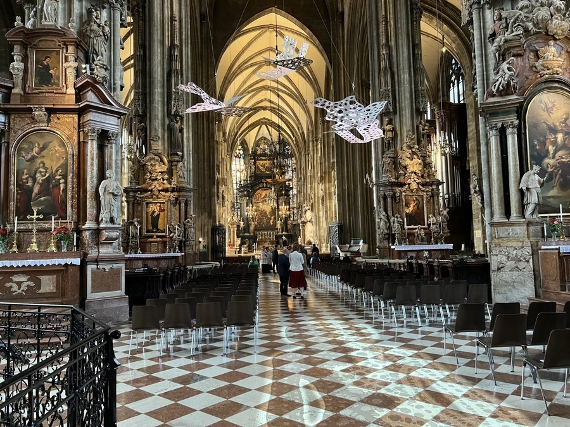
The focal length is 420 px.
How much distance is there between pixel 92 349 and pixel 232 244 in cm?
4892

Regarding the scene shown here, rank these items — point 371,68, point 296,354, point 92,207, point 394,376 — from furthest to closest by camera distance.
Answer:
point 371,68 → point 92,207 → point 296,354 → point 394,376

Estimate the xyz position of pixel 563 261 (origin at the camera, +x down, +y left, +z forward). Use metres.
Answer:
(0.91, -5.27, 7.93)

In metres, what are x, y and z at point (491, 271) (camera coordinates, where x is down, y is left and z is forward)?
(1.38, -4.87, 9.89)

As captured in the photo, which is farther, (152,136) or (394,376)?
(152,136)

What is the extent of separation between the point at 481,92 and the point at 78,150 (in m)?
9.65

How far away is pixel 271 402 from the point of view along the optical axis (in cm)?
422

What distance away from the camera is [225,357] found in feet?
20.0

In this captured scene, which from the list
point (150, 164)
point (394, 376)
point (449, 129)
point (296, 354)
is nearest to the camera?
point (394, 376)

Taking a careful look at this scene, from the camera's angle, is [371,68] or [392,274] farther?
[371,68]

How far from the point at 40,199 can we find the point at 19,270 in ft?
5.42

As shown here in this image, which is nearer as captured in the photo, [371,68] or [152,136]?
[152,136]

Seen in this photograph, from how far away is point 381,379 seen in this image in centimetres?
487

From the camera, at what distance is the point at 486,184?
407 inches

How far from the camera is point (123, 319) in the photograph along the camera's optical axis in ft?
30.7

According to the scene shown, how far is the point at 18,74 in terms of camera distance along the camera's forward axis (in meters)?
8.93

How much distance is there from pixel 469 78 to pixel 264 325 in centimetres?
2322

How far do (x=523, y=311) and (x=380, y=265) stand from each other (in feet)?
24.8

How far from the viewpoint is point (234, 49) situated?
37.7m

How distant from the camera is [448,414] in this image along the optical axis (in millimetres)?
3805

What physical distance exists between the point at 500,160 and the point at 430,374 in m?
6.77

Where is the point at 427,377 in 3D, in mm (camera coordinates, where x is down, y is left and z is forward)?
(1912, -1657, 4875)

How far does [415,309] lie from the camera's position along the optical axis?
9414 mm
